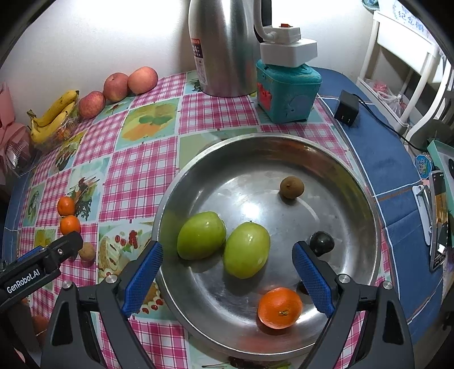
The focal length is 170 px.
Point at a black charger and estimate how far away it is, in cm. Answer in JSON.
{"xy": [346, 108], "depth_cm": 21.2}
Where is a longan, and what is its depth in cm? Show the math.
Pixel: (291, 186)
Edges: (291, 175), (291, 200)
Apparent size = 200 - 175 = 25 px
Actual size ~ 2.6 cm
Distance from the camera = focal length * actual size / apparent size = 170 * 2.6 / 25 = 17.7 cm
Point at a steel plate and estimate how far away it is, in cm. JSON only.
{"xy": [366, 215], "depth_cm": 14.2}
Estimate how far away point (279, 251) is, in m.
0.164
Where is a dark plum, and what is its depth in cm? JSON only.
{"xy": [322, 240], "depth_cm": 14.4}
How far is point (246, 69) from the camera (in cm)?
23.6
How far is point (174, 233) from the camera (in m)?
0.164
